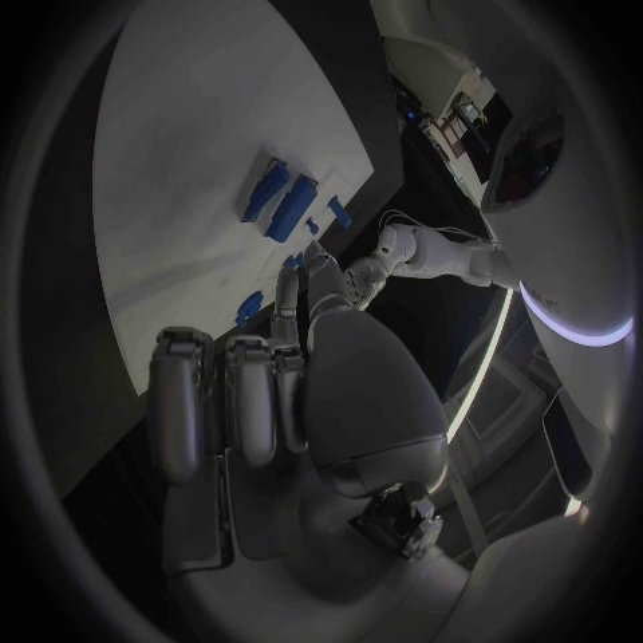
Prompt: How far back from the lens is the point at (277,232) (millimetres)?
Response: 178 millimeters

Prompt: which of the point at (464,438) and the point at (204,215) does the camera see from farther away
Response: the point at (464,438)

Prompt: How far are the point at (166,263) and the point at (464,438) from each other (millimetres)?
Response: 2952 millimeters

